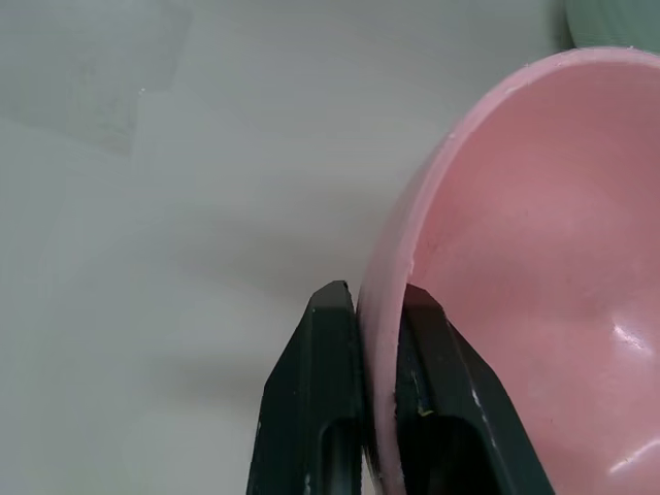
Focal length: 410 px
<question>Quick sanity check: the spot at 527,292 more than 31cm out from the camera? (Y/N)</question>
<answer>N</answer>
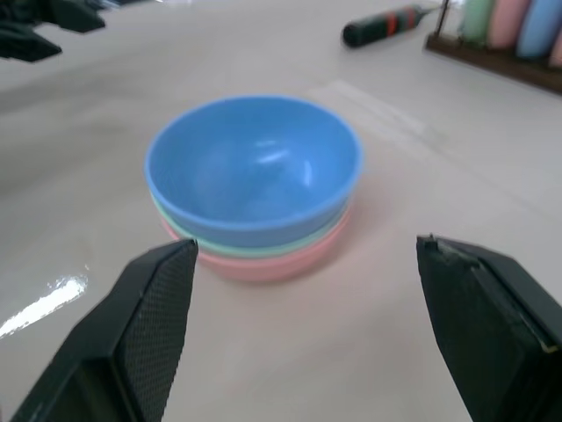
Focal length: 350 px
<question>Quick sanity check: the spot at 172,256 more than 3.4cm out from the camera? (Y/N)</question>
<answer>Y</answer>
